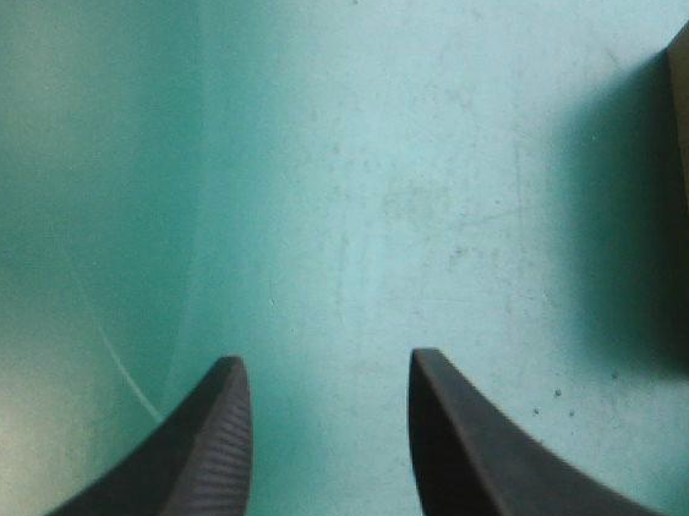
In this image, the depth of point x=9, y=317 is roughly 26.2 cm.
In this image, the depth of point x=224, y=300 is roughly 27.9 cm.
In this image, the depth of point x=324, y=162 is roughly 30.1 cm.
